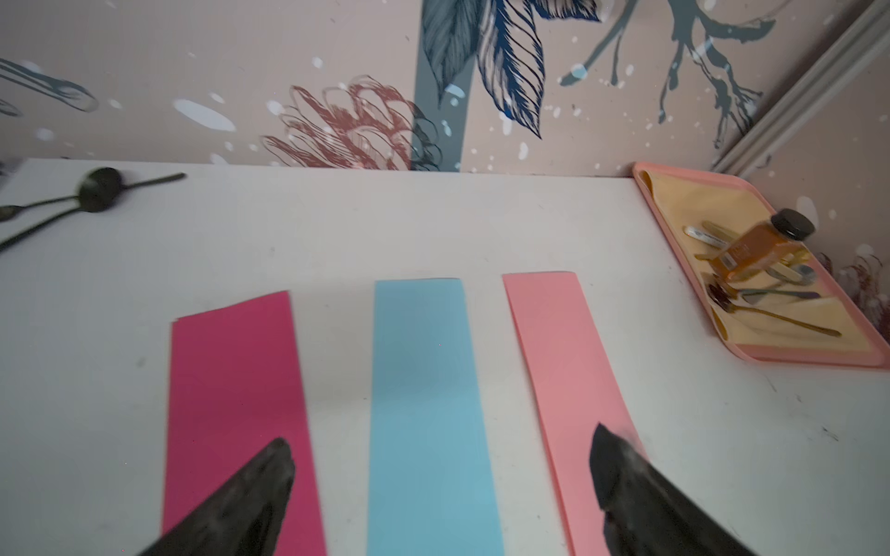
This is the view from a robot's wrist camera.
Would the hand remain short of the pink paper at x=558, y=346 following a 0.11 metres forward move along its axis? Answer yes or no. yes
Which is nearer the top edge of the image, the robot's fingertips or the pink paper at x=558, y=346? the pink paper at x=558, y=346
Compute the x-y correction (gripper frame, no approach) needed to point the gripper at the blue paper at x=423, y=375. 0.020 metres left, 0.142 metres down
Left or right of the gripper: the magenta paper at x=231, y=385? left
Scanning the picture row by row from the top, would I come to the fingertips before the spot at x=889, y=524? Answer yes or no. yes
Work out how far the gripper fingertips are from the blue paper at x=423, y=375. roughly 0.227 metres
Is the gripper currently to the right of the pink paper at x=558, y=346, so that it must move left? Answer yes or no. no
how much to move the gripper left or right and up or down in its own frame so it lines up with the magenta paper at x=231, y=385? 0.192 metres left, 0.125 metres down
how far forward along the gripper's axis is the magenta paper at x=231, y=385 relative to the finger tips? roughly 0.146 metres
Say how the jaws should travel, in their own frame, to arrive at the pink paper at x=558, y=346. 0.134 metres right, 0.148 metres down, 0.224 metres forward
